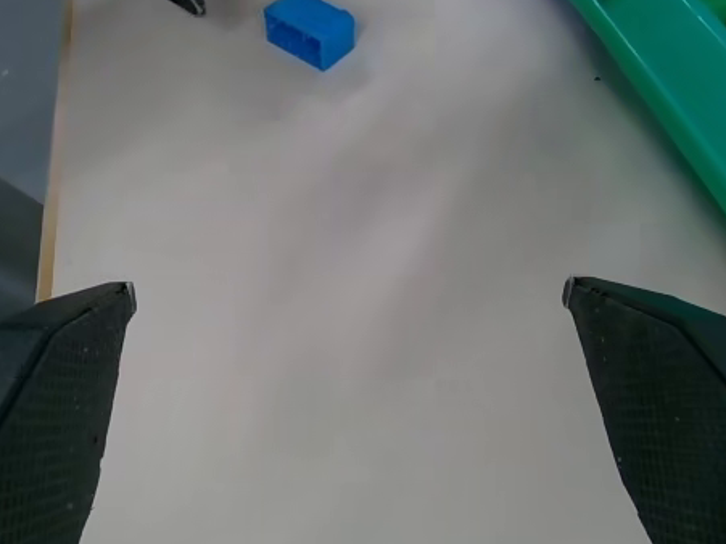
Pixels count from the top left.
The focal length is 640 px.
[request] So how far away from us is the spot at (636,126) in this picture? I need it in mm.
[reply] About 231 mm from the camera.
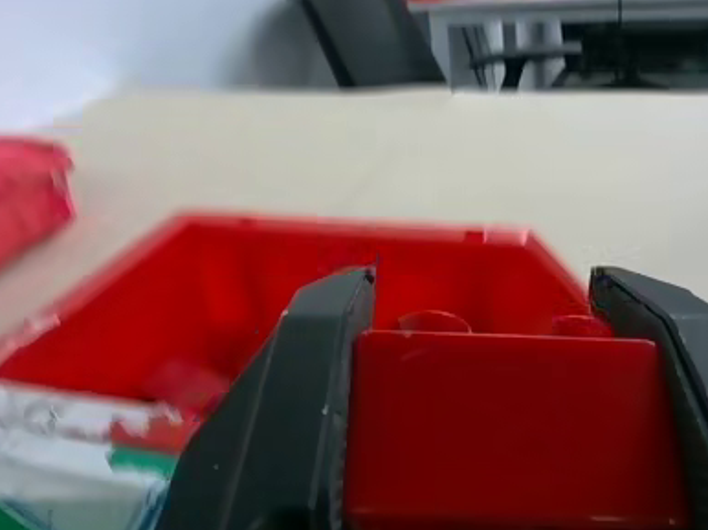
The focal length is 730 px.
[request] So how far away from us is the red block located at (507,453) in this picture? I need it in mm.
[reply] About 68 mm from the camera.
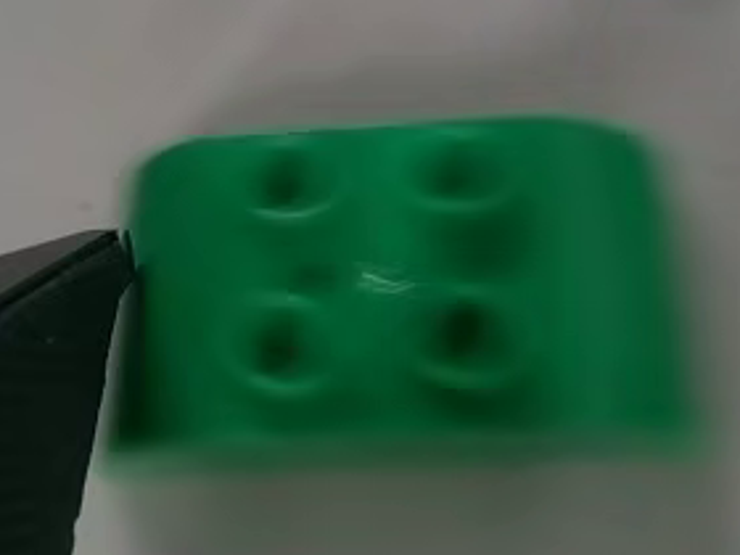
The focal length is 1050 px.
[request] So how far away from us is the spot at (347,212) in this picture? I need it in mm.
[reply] About 102 mm from the camera.
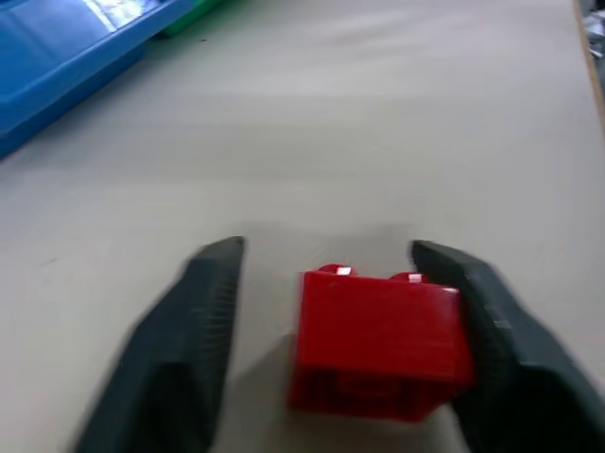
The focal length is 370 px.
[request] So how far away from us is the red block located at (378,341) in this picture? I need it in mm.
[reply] About 66 mm from the camera.
